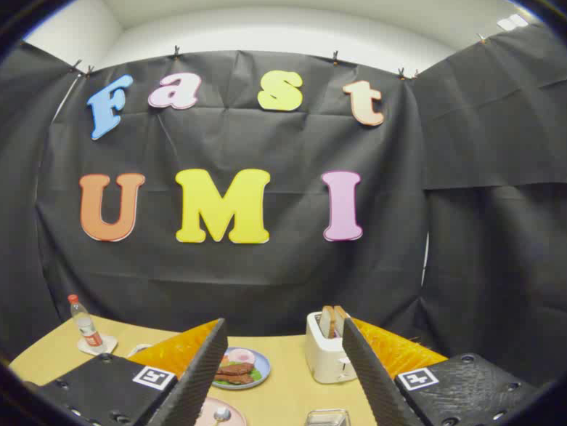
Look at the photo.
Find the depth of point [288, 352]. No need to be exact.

60 cm, roughly.

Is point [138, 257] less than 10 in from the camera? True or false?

false

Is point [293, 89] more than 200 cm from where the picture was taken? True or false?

false

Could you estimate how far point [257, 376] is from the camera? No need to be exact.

About 46 cm.

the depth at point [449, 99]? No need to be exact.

Estimated at 72 cm.

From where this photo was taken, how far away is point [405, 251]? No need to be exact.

Point [405, 251] sits about 89 cm away.

